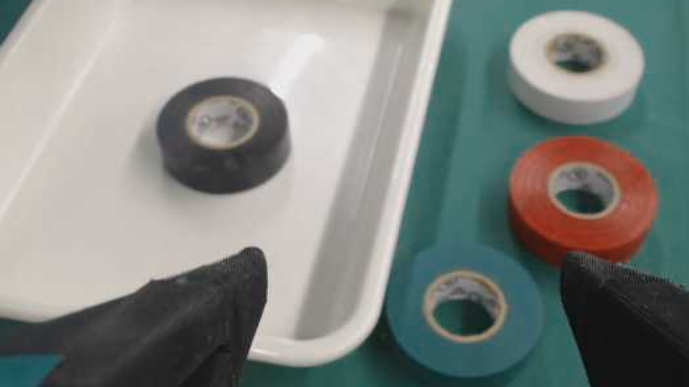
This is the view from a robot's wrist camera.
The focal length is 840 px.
width of the white tape roll near column 575, row 63: 7 cm.
straight-line distance the teal roll near column 479, row 274 to the black tape near column 223, row 130: 16 cm.
closest to lens, the teal roll near column 479, row 274 or the white tape roll near column 575, row 63: The teal roll.
the black tape near column 223, row 130 width, estimated: 6 cm.
